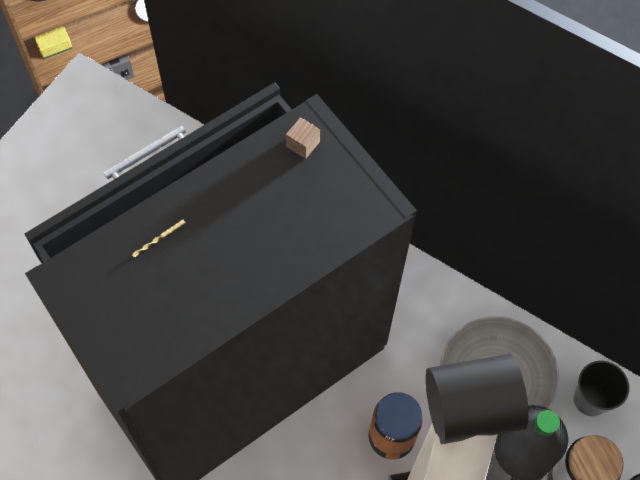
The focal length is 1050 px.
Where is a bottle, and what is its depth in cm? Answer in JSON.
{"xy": [529, 448], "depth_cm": 139.6}
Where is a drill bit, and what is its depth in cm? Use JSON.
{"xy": [158, 238], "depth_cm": 125.6}
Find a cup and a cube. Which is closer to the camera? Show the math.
Cup: pixel (600, 388), depth ≈ 170.0 cm
Cube: pixel (302, 138), depth ≈ 128.7 cm
Compare the depths: 128.7 < 170.0
Closer: cube
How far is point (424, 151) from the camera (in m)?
1.943
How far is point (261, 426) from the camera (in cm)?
161.6
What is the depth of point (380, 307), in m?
1.511
